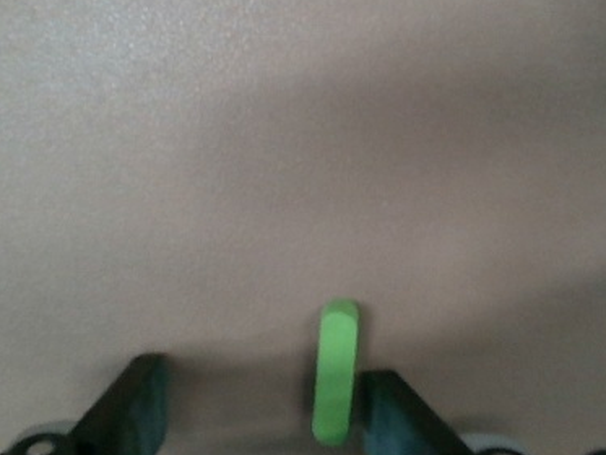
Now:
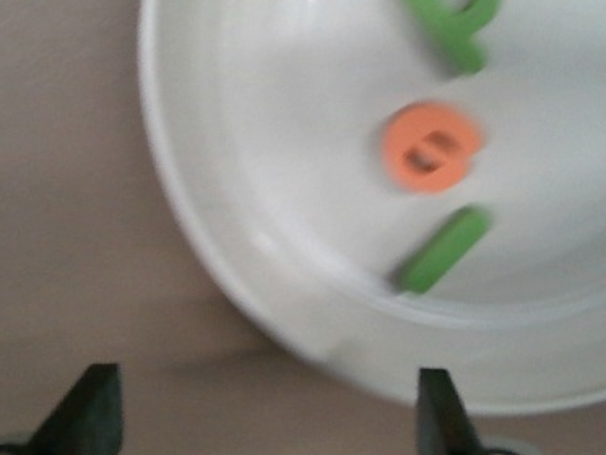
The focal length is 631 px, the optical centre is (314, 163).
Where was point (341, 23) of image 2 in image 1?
out of view
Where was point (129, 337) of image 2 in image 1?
[567, 199]
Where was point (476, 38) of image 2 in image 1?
out of view
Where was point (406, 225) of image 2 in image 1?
out of view
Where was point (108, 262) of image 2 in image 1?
[537, 80]
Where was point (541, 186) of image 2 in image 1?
out of view
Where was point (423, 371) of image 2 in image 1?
on the gripper
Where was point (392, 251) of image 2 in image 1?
out of view
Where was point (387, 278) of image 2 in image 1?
out of view
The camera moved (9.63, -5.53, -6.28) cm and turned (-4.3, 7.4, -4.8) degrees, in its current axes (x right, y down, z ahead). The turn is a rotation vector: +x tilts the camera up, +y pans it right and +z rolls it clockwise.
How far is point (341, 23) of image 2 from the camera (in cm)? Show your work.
In image 1: out of view, so can't triangulate
Depth ≈ 17.5 cm
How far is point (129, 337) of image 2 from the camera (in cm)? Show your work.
In image 1: (567, 199)
Lens distortion: small
Corrected for the turn = (567, 199) rotated by (4.3, -7.4, 4.8) degrees = (474, 168)
Shift in x = 474 - 129 = 345 px
Pixels from centre = 474 - 314 = 160 px
Depth = (focal length * move right - pixels from centre * move ahead) / shift = (631 * 9.63 - 160 * (-6.28)) / 345 = (6076.53 - (-1004.8)) / 345 = 7081.33 / 345 = 20.5 cm
